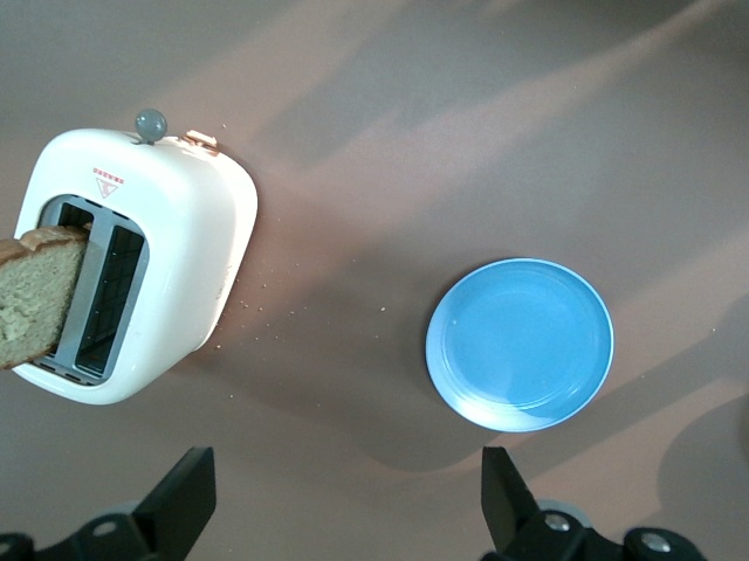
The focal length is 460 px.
width of the blue plate at <521, 333> (centimeters) = 20
